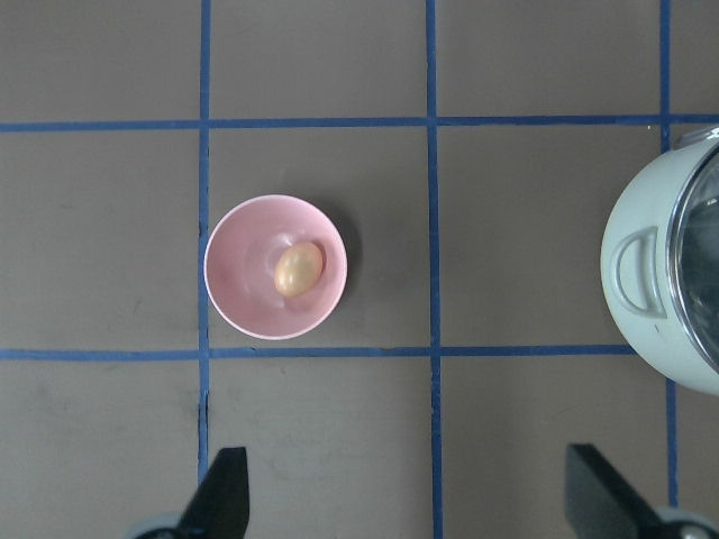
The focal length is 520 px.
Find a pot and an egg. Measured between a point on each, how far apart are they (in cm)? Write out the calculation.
Pot: pixel (660, 244), depth: about 40.1 cm
Egg: pixel (298, 270), depth: about 47.4 cm
Offset across the image: about 28.9 cm
Depth offset = 47.4 - 40.1 = 7.3 cm
Straight-line distance = sqrt(offset across the image^2 + depth offset^2) = sqrt(28.9^2 + 7.3^2) = 29.8 cm
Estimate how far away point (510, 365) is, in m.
0.496
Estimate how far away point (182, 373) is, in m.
0.512
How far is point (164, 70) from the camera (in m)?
0.529
